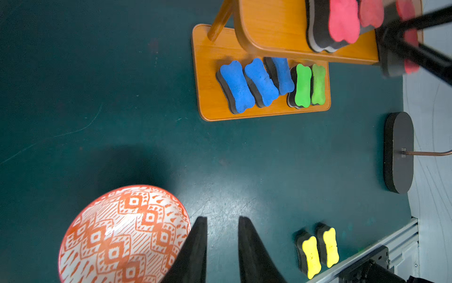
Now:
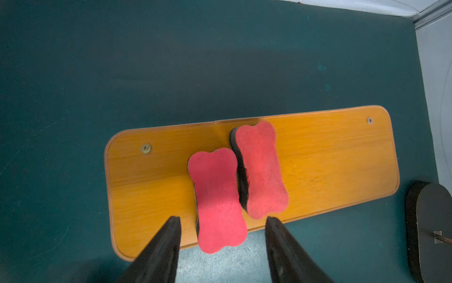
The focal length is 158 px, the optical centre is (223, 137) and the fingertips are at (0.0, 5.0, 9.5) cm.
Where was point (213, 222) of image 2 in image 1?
[337, 13]
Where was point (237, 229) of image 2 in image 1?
[353, 27]
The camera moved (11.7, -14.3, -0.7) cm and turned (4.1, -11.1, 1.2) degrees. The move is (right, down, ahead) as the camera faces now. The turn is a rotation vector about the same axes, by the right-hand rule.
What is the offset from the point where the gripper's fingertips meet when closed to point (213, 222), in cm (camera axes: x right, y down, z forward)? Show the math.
In image 1: (337, 13)
Lens distortion: small
Corrected for the turn = (337, 13) rotated by (-4.1, 11.1, -1.2) degrees = (380, 8)
Shift in y = 8 − 222 = -214 px
Pixels from centre = 8 − 137 = -129 px
Depth = (focal length × move down − pixels from centre × move ahead) ÷ shift = (158 × (-14.3) − (-129) × (-0.7)) ÷ (-214) = (-2259.4 − 90.3) ÷ (-214) = -2349.7 ÷ (-214) = 11.0 cm
Right of the camera ≈ -0.7 cm
Down from the camera ≈ 5.6 cm
Offset = (right, down, depth) − fingertips = (-0.7, 5.6, 11.0) − (0.0, 5.0, 9.5) = (-0.7, 0.6, 1.5) cm
Is that point where the fingertips would close? maybe
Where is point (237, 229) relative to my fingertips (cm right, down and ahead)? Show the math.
In image 1: (353, 27)
Lens distortion: small
Corrected for the turn = (353, 27) rotated by (-4.1, 11.1, -1.2) degrees = (403, 20)
Shift in y = 20 − 229 = -209 px
Pixels from centre = 20 − 137 = -117 px
Depth = (focal length × move down − pixels from centre × move ahead) ÷ shift = (158 × (-14.3) − (-117) × (-0.7)) ÷ (-209) = (-2259.4 − 81.9) ÷ (-209) = -2341.3 ÷ (-209) = 11.2 cm
Right of the camera ≈ 1.0 cm
Down from the camera ≈ 6.1 cm
Offset = (right, down, depth) − fingertips = (1.0, 6.1, 11.2) − (0.0, 5.0, 9.5) = (1.0, 1.1, 1.7) cm
Is that point where the fingertips would close? maybe
